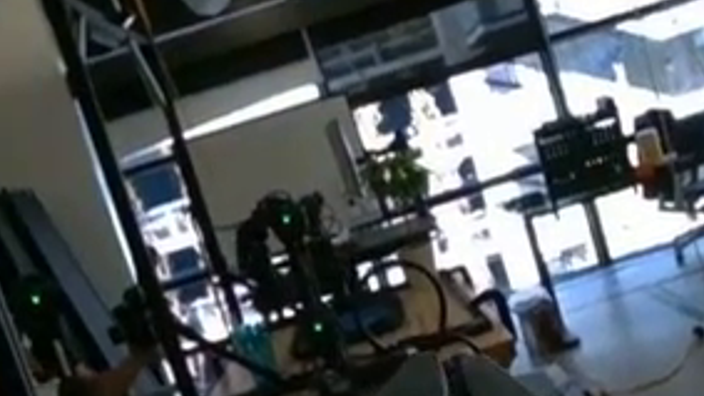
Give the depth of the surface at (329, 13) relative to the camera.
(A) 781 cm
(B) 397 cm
B

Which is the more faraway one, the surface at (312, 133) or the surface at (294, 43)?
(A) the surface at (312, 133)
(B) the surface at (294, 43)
B

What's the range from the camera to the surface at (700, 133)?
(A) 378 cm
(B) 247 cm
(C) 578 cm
A

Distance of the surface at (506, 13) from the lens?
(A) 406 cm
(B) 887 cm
A

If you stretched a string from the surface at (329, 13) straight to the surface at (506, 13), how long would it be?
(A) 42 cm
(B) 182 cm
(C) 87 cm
C

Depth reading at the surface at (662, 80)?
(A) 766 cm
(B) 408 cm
B

